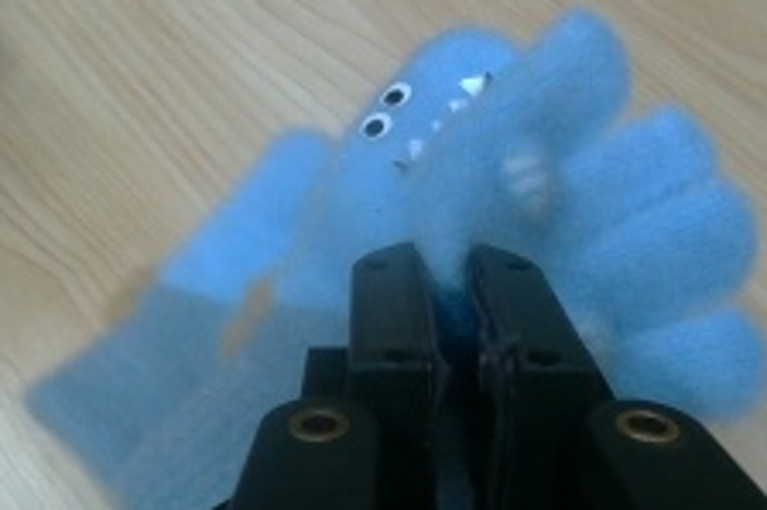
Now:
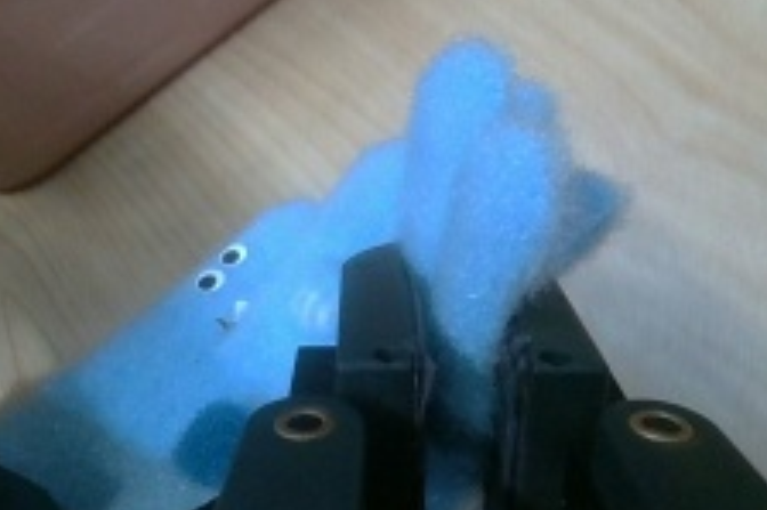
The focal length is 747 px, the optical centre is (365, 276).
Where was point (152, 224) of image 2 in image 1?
out of view
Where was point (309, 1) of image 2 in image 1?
out of view
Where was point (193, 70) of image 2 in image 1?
out of view
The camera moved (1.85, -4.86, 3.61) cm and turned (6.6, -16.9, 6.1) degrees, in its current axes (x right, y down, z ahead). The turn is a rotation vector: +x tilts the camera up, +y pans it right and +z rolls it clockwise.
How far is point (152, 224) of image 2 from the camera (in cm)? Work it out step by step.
Same point in image 1: out of view, so can't triangulate
Depth by eye ≈ 24.3 cm
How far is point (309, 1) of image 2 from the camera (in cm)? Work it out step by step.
Same point in image 1: out of view, so can't triangulate
Depth by eye ≈ 27.3 cm
